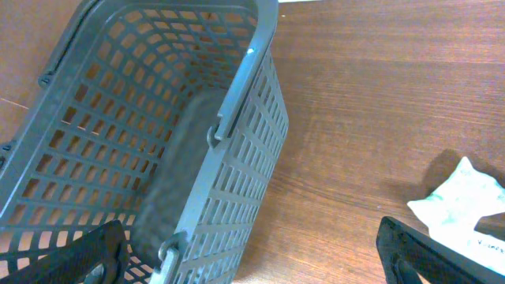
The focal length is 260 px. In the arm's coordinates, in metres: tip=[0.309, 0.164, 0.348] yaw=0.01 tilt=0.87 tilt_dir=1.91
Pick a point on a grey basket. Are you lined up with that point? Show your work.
Grey basket: pixel (150, 54)
Where the gripper would land if lowered straight down: (334, 236)
Offset right in the picture ≈ -0.265 m
Offset up in the picture ≈ 0.298 m
Picture right, in the arm's axes = (cos(yaw), sin(yaw)) = (cos(0.01), sin(0.01)) = (1.000, 0.010)
Picture up, in the arm's axes = (-sin(yaw), cos(yaw)) = (-0.010, 1.000)
Move = offset right × picture right + offset up × picture up = -0.265 × (1.000, 0.010) + 0.298 × (-0.010, 1.000) = (-0.268, 0.295) m
Goal = tip + move = (0.309, 0.164) + (-0.268, 0.295) = (0.041, 0.459) m
Distance to move = √((-0.268)² + 0.295²) = 0.399 m
Lined up (within 0.02 m)? 0.399 ≥ 0.02, so no
